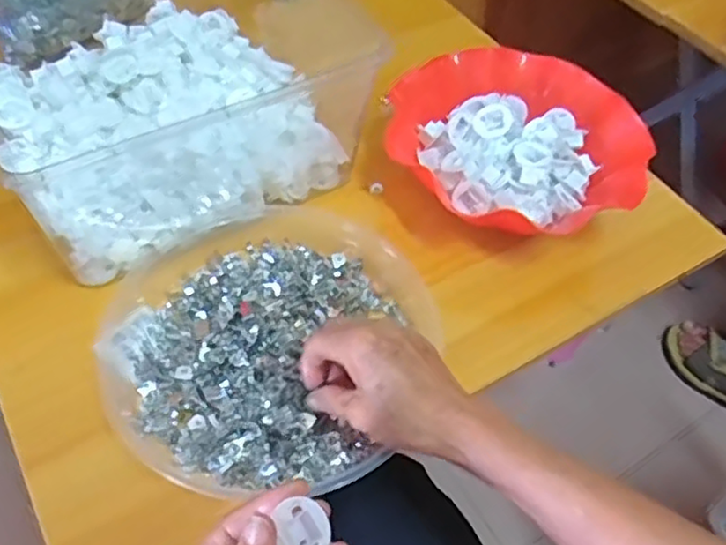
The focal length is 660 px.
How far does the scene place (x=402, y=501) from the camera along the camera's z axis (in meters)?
0.490

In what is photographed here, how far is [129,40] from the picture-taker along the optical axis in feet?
2.044

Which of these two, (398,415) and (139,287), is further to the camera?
(139,287)

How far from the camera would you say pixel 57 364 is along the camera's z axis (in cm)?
47.8

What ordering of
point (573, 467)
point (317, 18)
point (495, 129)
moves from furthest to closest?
point (317, 18) → point (495, 129) → point (573, 467)

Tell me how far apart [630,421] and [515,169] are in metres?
0.709

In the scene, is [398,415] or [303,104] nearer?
[398,415]

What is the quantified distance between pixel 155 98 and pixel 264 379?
0.294m

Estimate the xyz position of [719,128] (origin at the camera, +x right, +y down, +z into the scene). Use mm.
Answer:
(647, -262, 1206)

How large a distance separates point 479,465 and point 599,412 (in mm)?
834

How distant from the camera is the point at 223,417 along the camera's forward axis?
450 millimetres

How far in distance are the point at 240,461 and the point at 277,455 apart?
2.5 centimetres

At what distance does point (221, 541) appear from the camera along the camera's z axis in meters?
0.320

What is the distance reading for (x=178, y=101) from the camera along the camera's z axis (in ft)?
1.917

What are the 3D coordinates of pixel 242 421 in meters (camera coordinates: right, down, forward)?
(-0.081, 0.100, 0.449)

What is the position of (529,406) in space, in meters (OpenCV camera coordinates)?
(0.286, 0.232, 1.145)

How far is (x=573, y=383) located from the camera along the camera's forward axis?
114.0 centimetres

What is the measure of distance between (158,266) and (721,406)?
36.84 inches

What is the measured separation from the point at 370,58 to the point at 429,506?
34.4 centimetres

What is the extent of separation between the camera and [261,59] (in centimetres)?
64.5

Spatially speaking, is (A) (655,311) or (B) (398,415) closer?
(B) (398,415)

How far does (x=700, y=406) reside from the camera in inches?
42.26

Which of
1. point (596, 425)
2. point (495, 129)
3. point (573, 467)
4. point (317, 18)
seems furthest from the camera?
point (596, 425)
